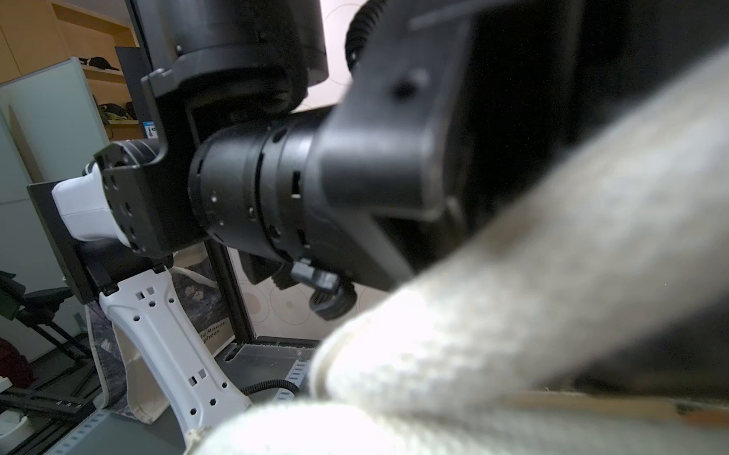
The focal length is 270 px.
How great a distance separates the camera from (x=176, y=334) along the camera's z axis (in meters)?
0.290

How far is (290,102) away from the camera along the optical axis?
99mm

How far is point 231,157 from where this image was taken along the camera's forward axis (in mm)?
93

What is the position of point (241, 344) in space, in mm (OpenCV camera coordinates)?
(-303, 271, 658)

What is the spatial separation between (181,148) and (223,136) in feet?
0.084

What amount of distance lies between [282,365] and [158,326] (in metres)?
0.352

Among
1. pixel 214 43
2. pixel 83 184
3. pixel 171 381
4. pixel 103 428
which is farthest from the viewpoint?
pixel 103 428

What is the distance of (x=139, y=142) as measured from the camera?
0.116 metres

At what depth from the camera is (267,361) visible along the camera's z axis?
1.961ft

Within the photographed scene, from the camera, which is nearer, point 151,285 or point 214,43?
point 214,43

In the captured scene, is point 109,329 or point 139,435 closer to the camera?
point 139,435

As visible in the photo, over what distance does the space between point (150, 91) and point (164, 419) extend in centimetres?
61.2

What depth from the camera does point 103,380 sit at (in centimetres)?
50.6

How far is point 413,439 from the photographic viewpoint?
0.043 meters

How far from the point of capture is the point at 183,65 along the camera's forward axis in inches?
3.40

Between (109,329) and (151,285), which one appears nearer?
(151,285)

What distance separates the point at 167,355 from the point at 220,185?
0.275 m

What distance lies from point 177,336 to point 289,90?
30.6 centimetres

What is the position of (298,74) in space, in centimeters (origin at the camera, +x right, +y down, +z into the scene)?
(-2.4, -5.1, 9.7)

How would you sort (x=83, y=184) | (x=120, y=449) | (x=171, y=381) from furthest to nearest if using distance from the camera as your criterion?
(x=120, y=449)
(x=171, y=381)
(x=83, y=184)

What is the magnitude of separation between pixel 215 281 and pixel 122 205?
0.583 metres

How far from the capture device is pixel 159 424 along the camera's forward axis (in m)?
0.475

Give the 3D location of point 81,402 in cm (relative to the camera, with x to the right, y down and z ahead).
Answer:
(-53.1, 30.7, 48.8)
